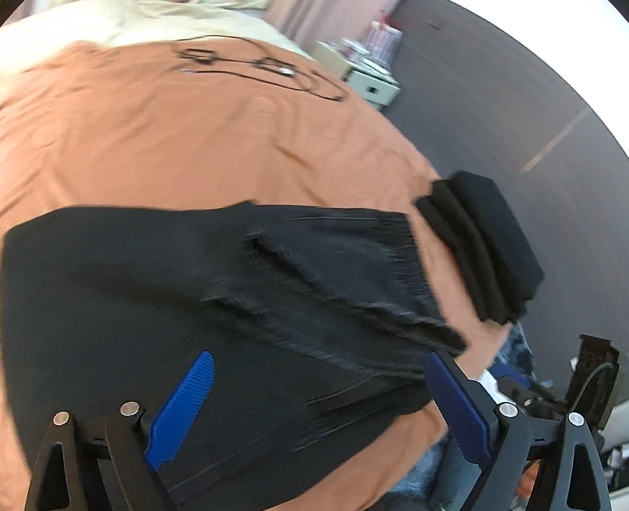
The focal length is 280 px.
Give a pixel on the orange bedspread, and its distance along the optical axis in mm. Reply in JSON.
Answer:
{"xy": [135, 132], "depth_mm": 305}

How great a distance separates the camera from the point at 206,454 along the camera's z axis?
152mm

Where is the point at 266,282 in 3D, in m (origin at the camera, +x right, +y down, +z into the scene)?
(-0.040, 0.022, 0.226)

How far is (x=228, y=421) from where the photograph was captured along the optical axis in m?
0.177

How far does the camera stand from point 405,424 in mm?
258

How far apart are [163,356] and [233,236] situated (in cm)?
13.7

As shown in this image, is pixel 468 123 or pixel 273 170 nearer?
pixel 273 170

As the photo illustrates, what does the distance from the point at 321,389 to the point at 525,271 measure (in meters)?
0.488

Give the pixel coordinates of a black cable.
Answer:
[260, 67]

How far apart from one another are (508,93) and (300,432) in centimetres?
150.6

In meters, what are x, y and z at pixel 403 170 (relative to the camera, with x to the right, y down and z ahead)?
(0.201, -0.193, 0.583)

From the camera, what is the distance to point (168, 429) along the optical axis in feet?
0.203

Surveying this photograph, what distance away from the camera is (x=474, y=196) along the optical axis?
0.462 m

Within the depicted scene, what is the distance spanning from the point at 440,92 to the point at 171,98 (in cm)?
137.7

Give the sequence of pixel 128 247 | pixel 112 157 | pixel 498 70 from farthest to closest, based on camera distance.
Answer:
1. pixel 498 70
2. pixel 112 157
3. pixel 128 247

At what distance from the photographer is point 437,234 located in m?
0.493

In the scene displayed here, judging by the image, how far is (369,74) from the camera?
122.8 centimetres

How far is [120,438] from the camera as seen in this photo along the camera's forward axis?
0.157ft

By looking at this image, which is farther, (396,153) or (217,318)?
(396,153)
